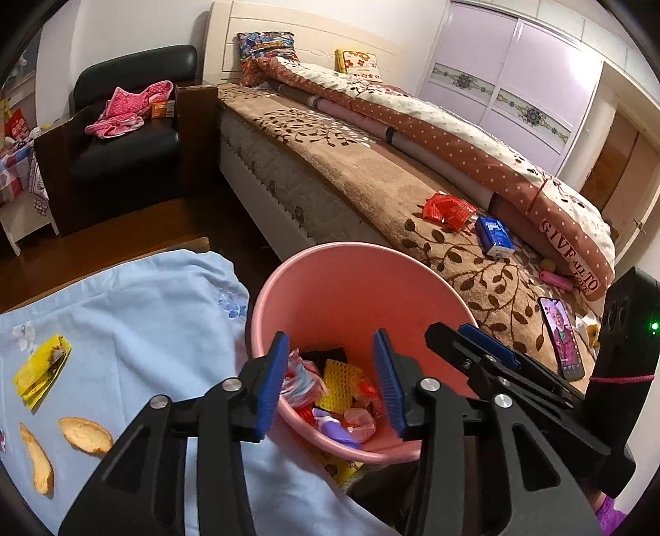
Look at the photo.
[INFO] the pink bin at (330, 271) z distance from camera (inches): 11.0
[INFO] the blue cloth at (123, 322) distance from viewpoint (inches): 7.0
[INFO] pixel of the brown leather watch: No brown leather watch in view
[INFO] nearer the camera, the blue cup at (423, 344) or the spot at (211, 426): Not found
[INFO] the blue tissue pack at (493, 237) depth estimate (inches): 13.9
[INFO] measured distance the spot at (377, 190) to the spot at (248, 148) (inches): 22.6
